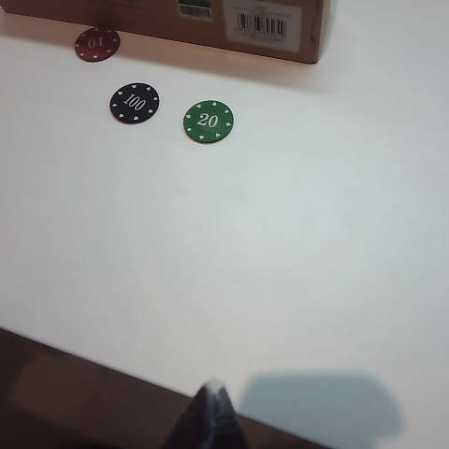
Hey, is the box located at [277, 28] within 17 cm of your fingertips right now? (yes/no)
no
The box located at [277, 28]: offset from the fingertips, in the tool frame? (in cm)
right: 2.2 cm, up: 3.8 cm, forward: 29.2 cm
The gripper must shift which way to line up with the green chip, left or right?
left
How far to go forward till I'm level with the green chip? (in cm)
about 25.5 cm
